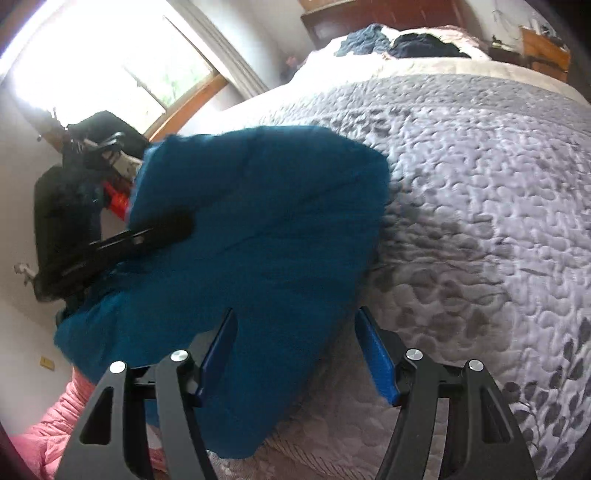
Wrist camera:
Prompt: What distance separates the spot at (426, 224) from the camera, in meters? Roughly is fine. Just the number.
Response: 0.19

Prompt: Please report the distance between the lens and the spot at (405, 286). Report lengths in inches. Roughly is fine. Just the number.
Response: 7

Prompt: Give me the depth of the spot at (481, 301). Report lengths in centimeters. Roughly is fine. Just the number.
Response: 14

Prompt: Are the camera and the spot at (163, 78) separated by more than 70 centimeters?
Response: yes

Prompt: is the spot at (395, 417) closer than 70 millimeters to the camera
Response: no

